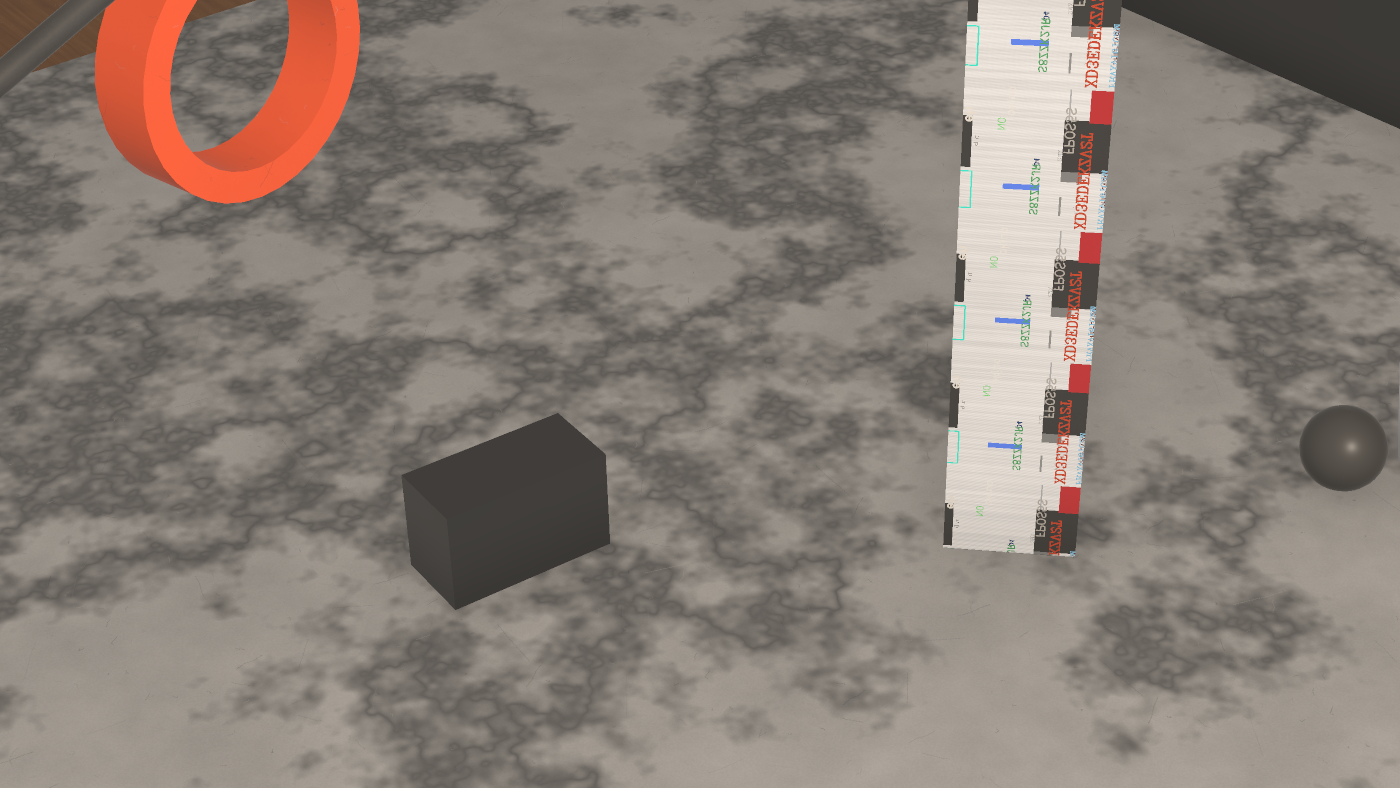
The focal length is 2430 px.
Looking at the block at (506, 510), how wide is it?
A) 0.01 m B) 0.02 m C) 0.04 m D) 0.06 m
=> D) 0.06 m
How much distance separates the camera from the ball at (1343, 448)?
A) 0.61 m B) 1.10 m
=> B) 1.10 m
